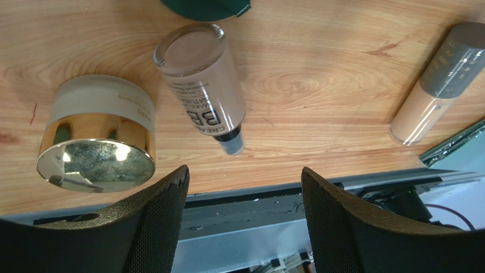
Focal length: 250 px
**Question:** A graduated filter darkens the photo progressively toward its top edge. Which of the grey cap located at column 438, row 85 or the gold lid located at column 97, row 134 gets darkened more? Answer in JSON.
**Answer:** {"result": "the grey cap"}

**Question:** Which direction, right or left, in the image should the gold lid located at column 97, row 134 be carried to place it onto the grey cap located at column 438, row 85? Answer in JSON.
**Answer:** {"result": "right"}

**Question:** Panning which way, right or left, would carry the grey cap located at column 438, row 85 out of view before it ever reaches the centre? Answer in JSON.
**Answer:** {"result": "left"}

